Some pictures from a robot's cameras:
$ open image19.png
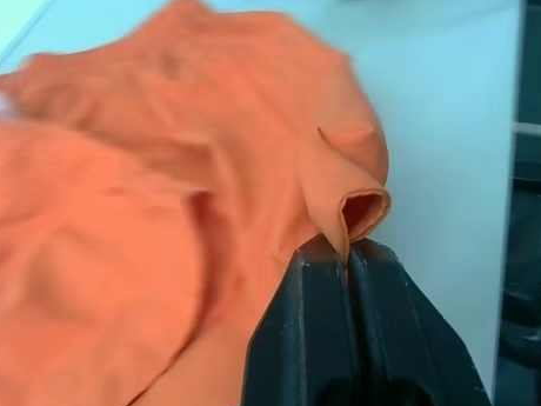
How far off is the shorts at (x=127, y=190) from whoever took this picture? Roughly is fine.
0.20 m
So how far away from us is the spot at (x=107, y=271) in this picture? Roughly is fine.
0.19 m
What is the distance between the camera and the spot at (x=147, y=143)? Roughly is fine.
0.23 m
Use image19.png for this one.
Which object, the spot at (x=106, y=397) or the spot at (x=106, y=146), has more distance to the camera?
The spot at (x=106, y=146)
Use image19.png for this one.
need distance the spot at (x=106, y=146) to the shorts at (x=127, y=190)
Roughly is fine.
0.03 m
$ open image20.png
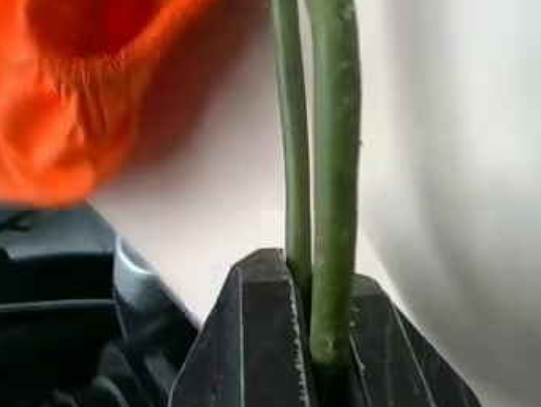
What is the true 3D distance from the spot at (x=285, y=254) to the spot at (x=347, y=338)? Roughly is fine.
0.02 m
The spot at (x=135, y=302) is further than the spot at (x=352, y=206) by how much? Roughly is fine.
0.36 m
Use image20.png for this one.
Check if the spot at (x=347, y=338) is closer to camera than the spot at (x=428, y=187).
Yes
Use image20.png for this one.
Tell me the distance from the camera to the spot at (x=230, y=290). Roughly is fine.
0.07 m
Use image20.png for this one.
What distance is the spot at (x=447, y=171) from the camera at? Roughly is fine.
0.12 m
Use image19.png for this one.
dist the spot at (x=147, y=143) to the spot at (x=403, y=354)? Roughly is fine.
0.19 m
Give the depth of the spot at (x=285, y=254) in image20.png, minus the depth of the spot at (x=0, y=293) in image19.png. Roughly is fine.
-0.12 m
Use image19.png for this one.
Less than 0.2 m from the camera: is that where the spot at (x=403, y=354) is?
Yes
